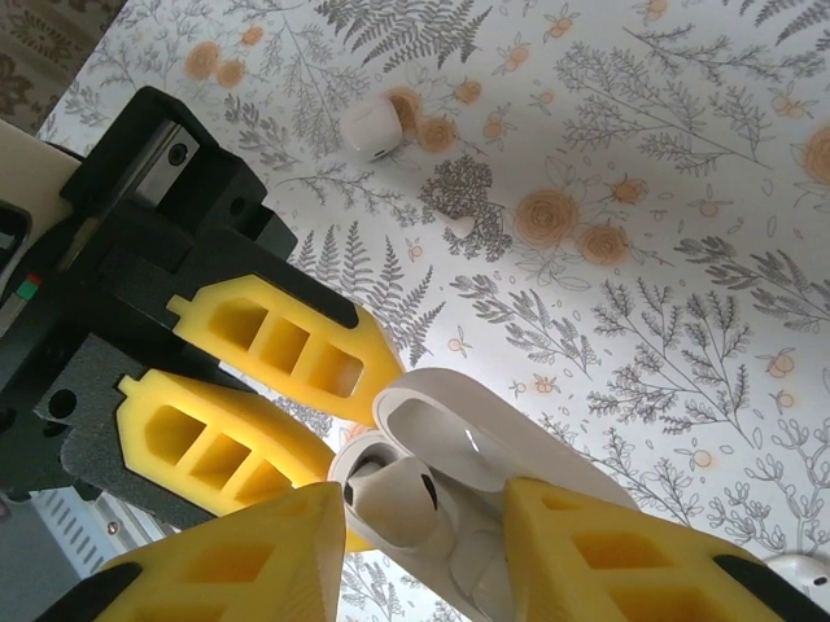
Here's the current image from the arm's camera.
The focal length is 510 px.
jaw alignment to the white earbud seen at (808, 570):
Right: 20 centimeters, down: 16 centimeters.
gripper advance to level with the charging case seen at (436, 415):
1 centimeter.
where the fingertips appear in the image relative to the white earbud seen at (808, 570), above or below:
Above.
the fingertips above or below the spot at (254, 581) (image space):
Above.
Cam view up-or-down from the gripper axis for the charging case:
Up.
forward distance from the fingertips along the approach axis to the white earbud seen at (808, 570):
11 centimeters.
